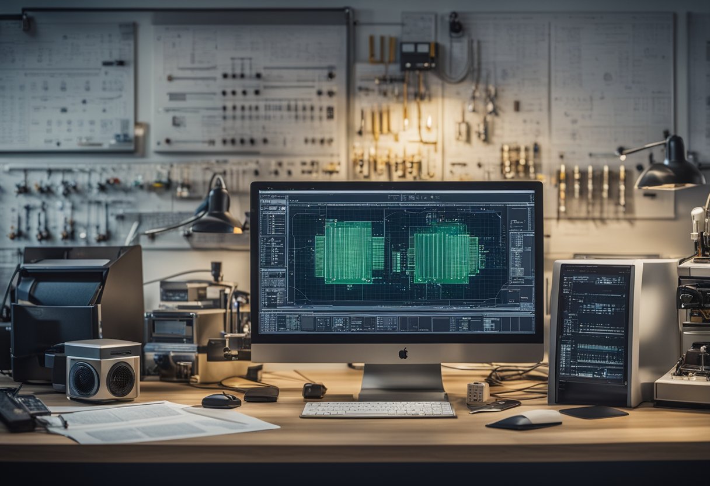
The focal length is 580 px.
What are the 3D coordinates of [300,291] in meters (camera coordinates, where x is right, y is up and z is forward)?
(-0.16, -0.14, 1.68)

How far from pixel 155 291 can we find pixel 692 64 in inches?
95.8

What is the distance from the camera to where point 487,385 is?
1.64m

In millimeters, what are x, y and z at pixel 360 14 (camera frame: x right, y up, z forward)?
(23, 958, 2432)

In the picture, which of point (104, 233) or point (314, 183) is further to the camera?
point (104, 233)

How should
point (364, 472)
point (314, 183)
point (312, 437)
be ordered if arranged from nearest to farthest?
1. point (312, 437)
2. point (314, 183)
3. point (364, 472)

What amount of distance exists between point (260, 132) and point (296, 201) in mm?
847

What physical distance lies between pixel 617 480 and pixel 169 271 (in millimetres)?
1902

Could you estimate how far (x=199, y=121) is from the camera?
2.44m

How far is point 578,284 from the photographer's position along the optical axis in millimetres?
1621

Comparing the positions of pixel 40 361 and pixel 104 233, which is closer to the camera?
pixel 40 361

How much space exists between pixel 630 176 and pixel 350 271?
1421mm

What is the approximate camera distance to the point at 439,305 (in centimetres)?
167

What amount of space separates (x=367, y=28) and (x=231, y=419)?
1709 mm

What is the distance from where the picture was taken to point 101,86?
2465 mm

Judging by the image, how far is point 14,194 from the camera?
2.46 metres

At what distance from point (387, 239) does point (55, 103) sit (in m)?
1.68

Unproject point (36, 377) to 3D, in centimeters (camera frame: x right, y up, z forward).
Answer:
(-102, -43, 186)

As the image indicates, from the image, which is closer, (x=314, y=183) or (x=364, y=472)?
(x=314, y=183)

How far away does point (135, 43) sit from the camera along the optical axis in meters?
2.46

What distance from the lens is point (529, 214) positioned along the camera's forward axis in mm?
1681

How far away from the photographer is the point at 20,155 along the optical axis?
248 cm

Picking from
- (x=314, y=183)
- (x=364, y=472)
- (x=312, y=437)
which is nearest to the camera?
(x=312, y=437)
